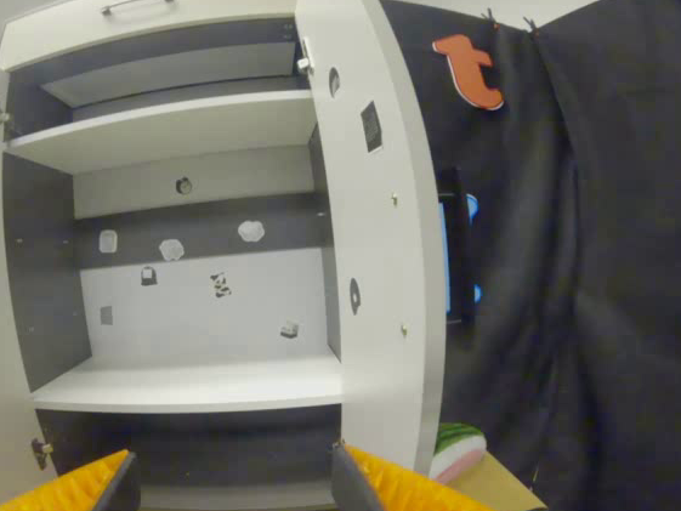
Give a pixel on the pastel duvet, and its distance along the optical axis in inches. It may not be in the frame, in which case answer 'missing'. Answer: missing
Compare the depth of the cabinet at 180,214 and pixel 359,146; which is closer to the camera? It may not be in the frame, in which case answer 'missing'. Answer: pixel 359,146
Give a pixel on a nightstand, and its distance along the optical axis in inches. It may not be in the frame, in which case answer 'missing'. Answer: missing
